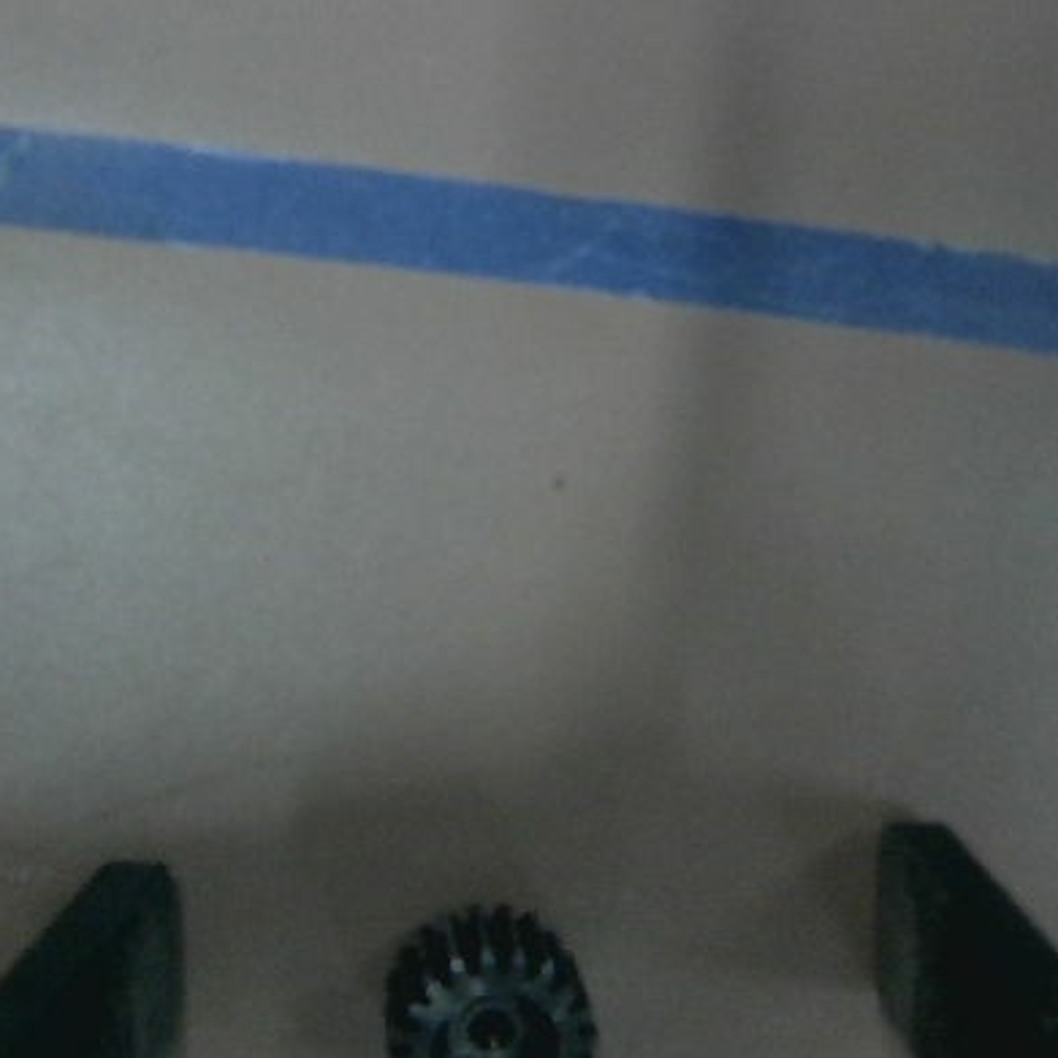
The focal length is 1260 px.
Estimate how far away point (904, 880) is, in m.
0.14
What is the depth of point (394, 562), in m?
0.14
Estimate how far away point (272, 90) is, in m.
0.13
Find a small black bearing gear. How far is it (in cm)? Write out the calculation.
Location: (486, 994)
Endpoints: (386, 982), (581, 982)
Span in pixels = 581 − 386 = 195 px
Actual span ≈ 2.1 cm
Distance from the camera = focal length × actual span ÷ span in pixels = 1260 × 2.1 ÷ 195 = 13.6 cm
